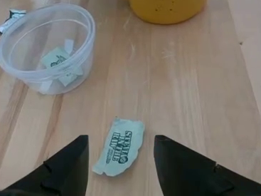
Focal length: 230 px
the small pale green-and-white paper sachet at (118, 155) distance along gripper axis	8cm
